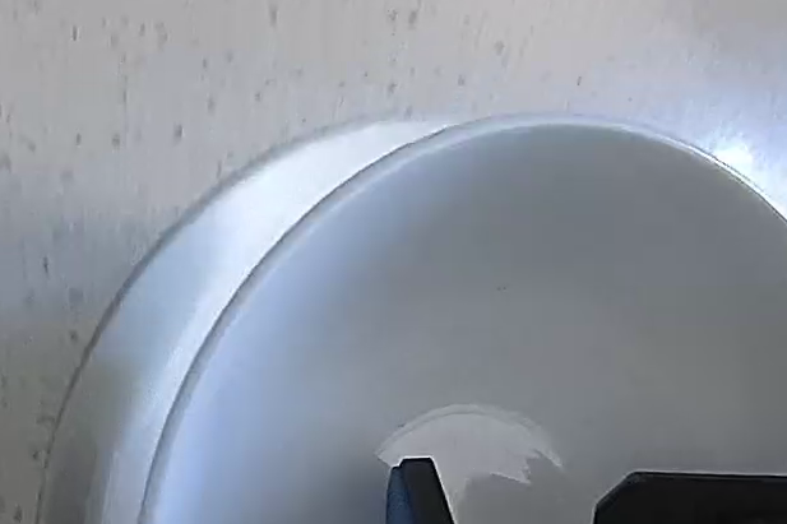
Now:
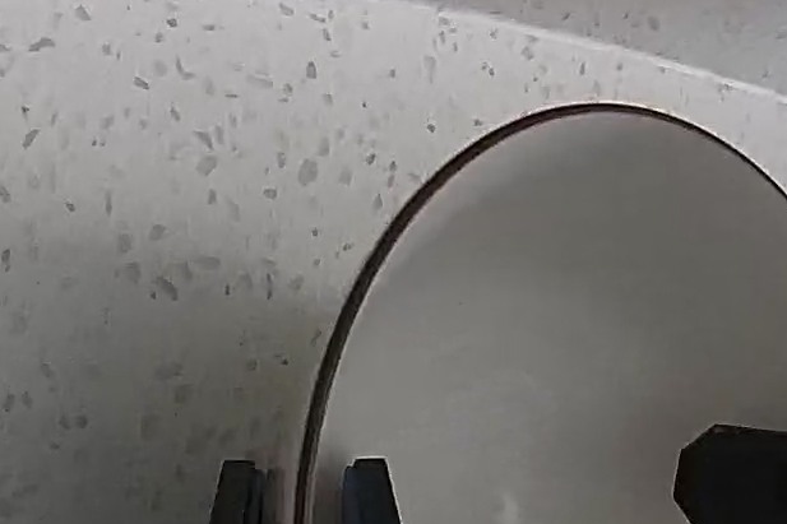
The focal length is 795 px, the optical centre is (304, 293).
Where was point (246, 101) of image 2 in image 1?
out of view
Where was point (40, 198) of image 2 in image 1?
out of view
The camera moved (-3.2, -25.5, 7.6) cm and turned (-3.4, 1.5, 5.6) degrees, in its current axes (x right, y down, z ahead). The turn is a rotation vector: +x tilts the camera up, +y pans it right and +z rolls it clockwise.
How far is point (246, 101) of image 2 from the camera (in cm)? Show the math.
Match in image 1: out of view, so can't triangulate
Depth ≈ 18.2 cm
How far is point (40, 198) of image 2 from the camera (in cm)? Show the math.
Match in image 1: out of view, so can't triangulate
Depth ≈ 16.0 cm
